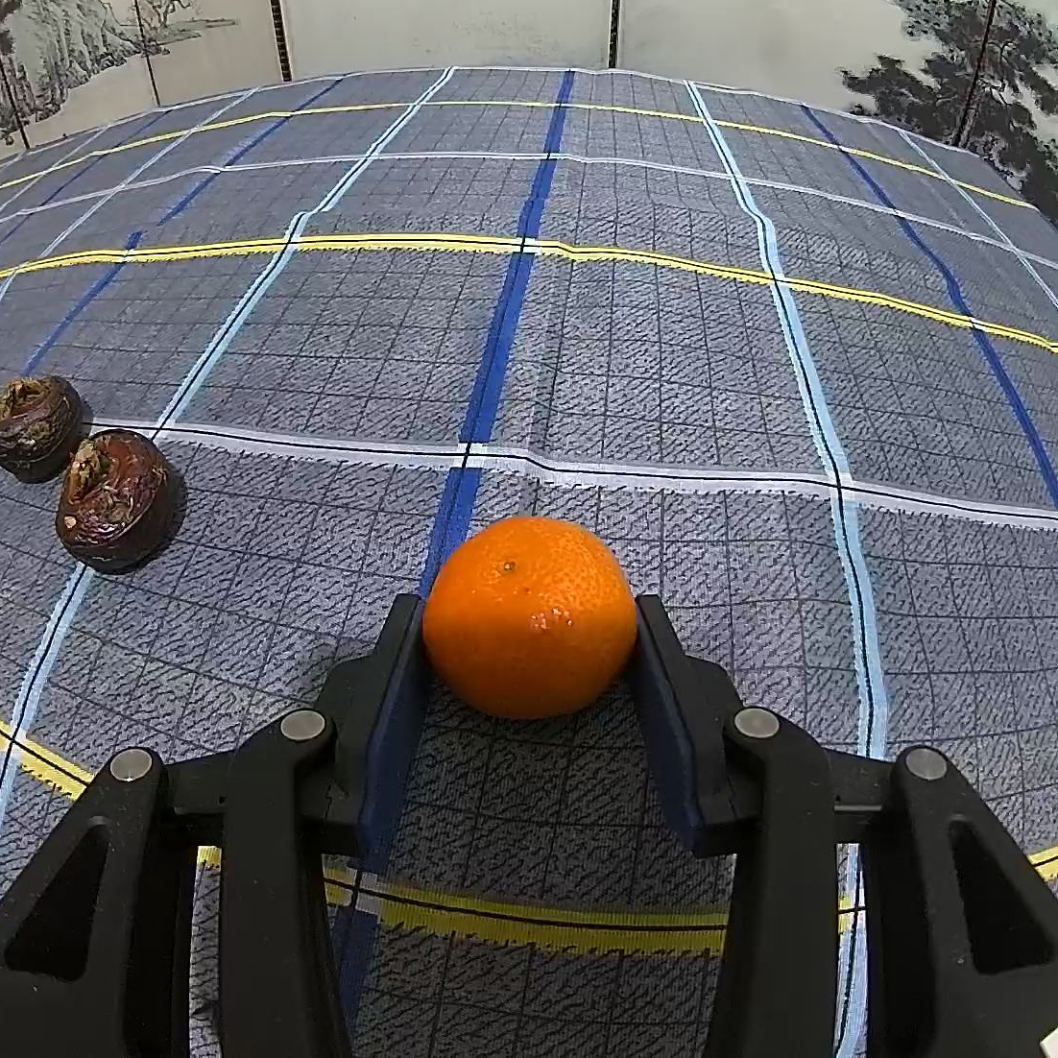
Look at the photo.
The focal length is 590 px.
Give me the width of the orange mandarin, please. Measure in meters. 0.037
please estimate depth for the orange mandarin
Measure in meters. 0.094
